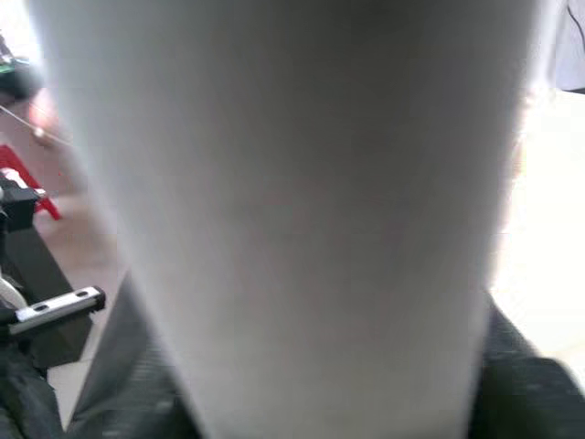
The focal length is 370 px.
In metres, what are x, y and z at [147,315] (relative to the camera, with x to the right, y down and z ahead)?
(-0.026, 0.018, 0.066)

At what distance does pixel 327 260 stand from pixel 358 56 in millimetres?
27

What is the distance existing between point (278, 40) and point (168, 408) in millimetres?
60

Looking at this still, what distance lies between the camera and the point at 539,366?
0.064 m

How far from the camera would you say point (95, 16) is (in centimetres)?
4.2

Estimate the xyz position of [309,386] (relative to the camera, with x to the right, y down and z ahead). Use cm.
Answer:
(0.3, 3.0, 6.4)

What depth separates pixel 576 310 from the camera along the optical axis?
0.270m

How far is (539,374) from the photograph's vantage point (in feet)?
0.205

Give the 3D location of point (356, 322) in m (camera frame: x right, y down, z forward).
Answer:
(0.010, 0.017, 0.058)

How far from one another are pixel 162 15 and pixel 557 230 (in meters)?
0.396

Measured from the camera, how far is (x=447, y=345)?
0.061 metres

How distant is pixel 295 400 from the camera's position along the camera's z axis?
66mm

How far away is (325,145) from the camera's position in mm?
46

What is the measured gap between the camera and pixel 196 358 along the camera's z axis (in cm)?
6.5

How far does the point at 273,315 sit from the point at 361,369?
0.060ft

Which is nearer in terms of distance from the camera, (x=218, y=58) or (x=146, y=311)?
(x=218, y=58)

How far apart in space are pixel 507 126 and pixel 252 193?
0.034 m

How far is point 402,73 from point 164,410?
6.3 centimetres

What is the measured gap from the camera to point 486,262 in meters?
0.057

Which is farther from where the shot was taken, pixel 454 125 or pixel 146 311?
pixel 146 311
